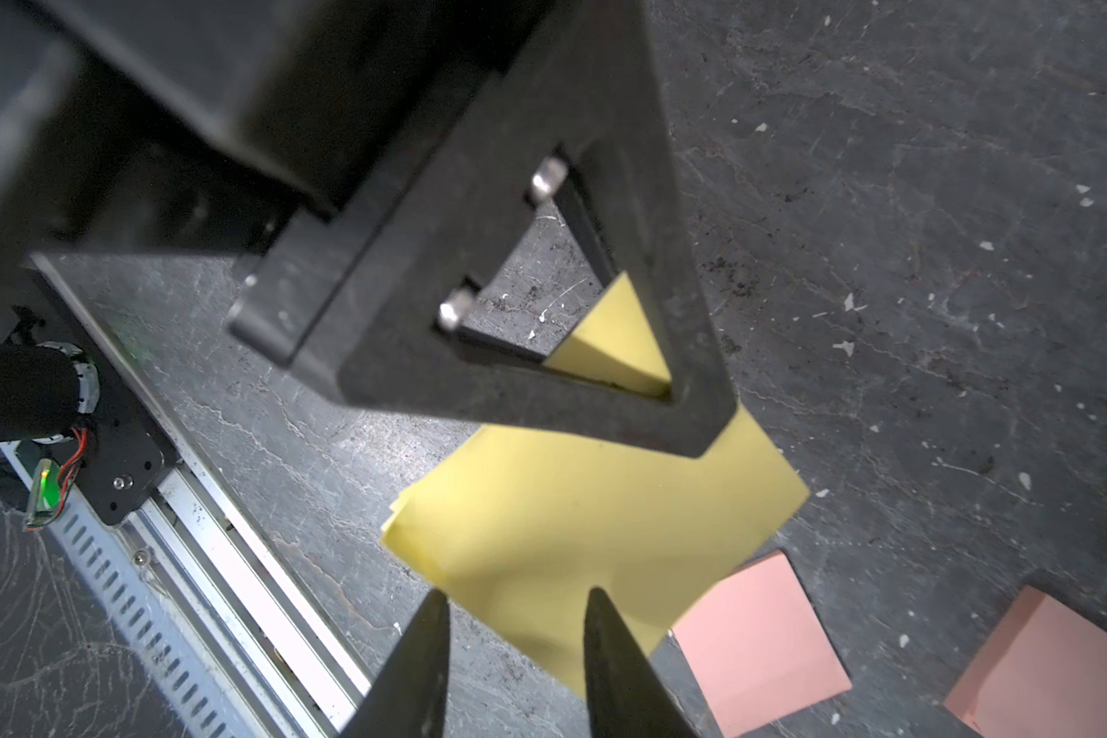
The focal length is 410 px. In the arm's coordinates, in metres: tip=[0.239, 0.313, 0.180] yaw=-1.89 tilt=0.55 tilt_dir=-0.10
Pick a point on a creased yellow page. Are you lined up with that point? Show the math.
Creased yellow page: at (542, 516)
Spot straight below the gripper: (526, 601)
Error right in the image ≈ 0.004 m
Error up in the image ≈ 0.020 m
Image right, in the arm's axes = (cos(yaw), sin(yaw)) = (cos(-1.89), sin(-1.89)) = (-0.314, -0.949)
Image up, in the arm's axes = (-sin(yaw), cos(yaw)) = (0.949, -0.314)
Move = error right * image right + error up * image up = 0.004 * (-0.314, -0.949) + 0.020 * (0.949, -0.314) = (0.018, -0.010) m
New position = tip + move = (0.239, 0.313) + (0.018, -0.010) = (0.257, 0.303) m
Length of the move = sqrt(0.018^2 + (-0.010)^2) = 0.021 m
Lined up (within 0.02 m)? 0.021 >= 0.02, so no
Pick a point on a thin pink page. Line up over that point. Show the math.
Thin pink page: at (751, 636)
Spot straight below the gripper: (526, 601)
Error right in the image ≈ 0.112 m
Error up in the image ≈ -0.083 m
Image right, in the arm's axes = (cos(yaw), sin(yaw)) = (cos(-1.89), sin(-1.89)) = (-0.314, -0.949)
Image up, in the arm's axes = (-sin(yaw), cos(yaw)) = (0.949, -0.314)
Move = error right * image right + error up * image up = 0.112 * (-0.314, -0.949) + (-0.083) * (0.949, -0.314) = (-0.114, -0.080) m
New position = tip + move = (0.239, 0.313) + (-0.114, -0.080) = (0.125, 0.233) m
Length of the move = sqrt((-0.114)^2 + (-0.080)^2) = 0.139 m
Lined up before moving (within 0.02 m)? 0.139 >= 0.02, so no
